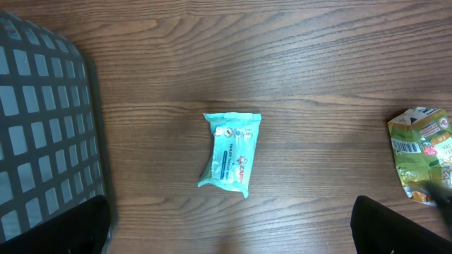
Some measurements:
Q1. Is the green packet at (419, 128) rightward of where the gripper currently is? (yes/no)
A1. yes

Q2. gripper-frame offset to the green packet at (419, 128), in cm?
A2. 25cm to the right, 6cm down, 20cm forward

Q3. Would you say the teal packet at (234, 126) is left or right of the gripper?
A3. right

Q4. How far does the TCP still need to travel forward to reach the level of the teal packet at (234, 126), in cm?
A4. approximately 24cm

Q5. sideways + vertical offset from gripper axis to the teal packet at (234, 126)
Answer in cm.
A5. 1cm to the right, 8cm down

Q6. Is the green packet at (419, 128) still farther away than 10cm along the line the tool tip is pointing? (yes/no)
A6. yes

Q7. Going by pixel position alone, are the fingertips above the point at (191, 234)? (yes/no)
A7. yes

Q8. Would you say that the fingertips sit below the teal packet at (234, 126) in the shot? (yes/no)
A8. yes

